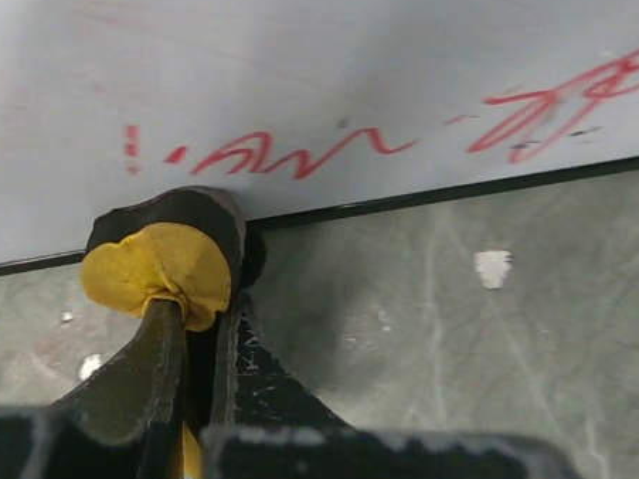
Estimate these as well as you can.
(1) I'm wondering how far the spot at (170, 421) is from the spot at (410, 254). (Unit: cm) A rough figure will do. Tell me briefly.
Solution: Estimated: 9 centimeters.
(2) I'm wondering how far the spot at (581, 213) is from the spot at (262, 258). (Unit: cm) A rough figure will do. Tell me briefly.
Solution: Estimated: 8 centimeters.
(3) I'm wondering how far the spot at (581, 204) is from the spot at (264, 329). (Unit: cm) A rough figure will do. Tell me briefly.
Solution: Estimated: 8 centimeters.
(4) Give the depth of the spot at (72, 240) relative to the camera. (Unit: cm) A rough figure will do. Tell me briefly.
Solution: Close to 15 centimeters.
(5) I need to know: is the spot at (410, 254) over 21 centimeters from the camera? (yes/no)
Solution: no
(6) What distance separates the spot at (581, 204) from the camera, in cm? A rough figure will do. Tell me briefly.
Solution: 15 centimeters, roughly.
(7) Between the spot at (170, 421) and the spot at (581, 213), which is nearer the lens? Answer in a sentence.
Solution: It's the spot at (170, 421).
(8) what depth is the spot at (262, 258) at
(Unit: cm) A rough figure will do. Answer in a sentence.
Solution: The depth is 15 centimeters.
